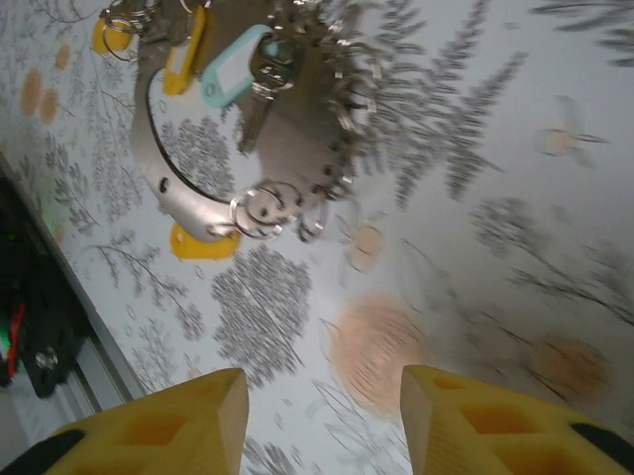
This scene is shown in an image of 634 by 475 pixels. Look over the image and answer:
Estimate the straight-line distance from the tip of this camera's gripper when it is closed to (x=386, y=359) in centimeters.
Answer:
5.1

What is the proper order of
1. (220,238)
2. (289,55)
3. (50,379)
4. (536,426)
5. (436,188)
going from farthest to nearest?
(50,379) → (220,238) → (289,55) → (436,188) → (536,426)

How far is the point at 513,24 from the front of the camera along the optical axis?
0.400 ft

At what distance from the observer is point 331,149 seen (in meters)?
0.153

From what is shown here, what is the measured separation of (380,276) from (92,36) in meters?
0.272

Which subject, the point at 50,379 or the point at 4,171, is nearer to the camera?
the point at 50,379

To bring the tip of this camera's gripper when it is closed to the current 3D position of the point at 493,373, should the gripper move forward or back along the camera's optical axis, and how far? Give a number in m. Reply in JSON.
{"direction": "forward", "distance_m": 0.026}

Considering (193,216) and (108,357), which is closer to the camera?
(193,216)

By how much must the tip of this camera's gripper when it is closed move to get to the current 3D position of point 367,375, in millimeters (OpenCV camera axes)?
(16, 15, 49)

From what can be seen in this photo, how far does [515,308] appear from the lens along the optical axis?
0.384 ft

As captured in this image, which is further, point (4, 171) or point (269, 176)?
point (4, 171)

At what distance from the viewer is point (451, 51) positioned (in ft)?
0.434

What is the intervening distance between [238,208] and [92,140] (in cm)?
15.0

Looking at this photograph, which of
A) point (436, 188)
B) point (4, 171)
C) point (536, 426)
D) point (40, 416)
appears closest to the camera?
point (536, 426)

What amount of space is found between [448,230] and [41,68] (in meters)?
0.355

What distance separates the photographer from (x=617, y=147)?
0.106m

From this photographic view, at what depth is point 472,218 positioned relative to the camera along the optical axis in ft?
0.411

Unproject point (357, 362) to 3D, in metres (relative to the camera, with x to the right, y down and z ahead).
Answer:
(0.014, 0.047, 0.145)

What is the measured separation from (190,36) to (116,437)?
0.197m

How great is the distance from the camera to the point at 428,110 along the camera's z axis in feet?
0.444

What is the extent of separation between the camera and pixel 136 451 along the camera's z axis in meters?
0.060

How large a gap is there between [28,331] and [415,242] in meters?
0.286

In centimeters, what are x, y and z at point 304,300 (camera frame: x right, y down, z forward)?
(-0.6, 2.6, 15.9)

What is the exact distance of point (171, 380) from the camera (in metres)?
0.202

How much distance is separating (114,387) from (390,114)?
220 millimetres

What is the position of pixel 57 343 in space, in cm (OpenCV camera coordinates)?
(-17.2, 7.0, 25.2)

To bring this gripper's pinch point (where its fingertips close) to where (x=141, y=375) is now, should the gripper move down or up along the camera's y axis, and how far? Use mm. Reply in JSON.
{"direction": "down", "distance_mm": 42}
